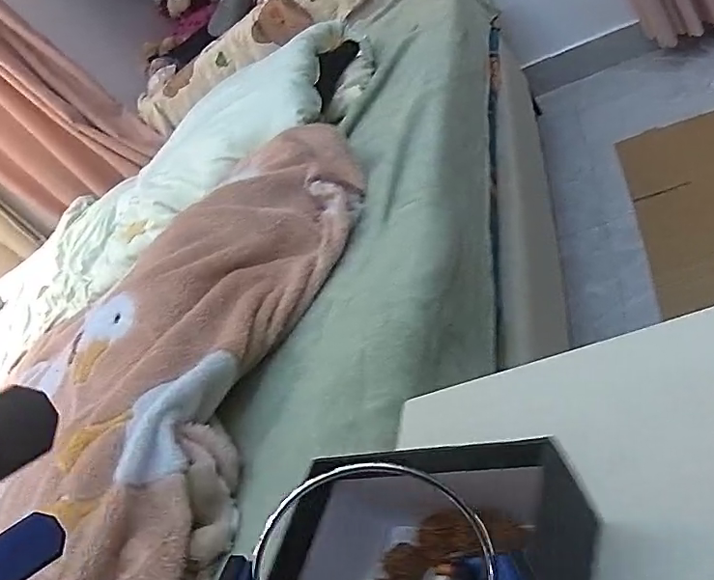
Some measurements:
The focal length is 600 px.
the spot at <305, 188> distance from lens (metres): 0.585
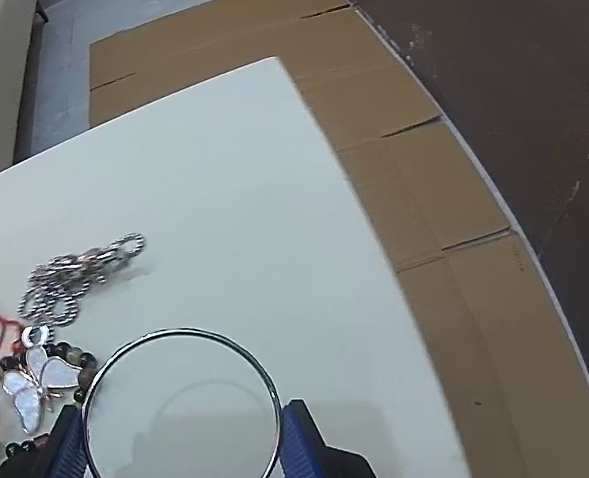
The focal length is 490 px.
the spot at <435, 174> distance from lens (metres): 0.806
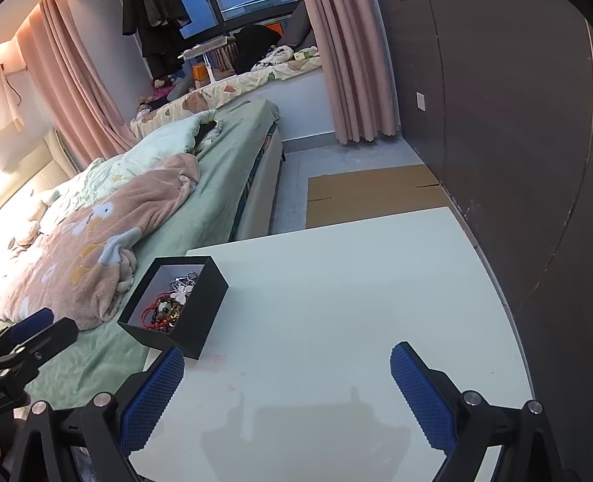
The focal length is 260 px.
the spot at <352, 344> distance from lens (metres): 0.250
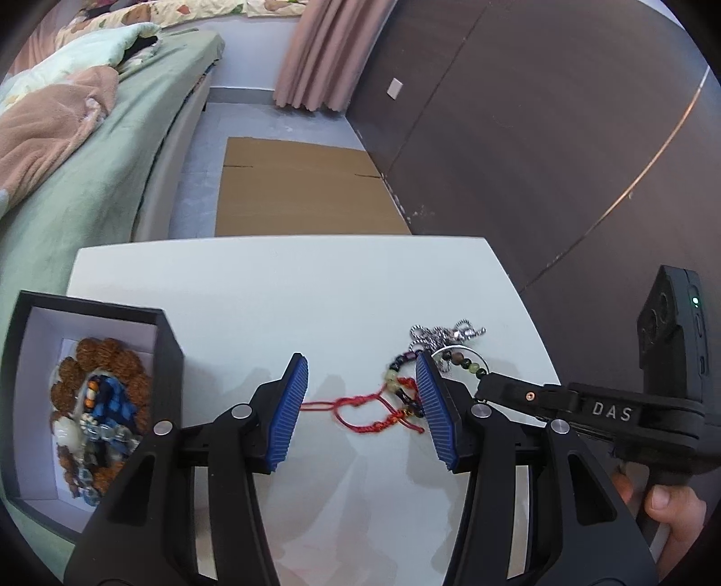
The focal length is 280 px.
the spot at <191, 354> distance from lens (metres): 0.146
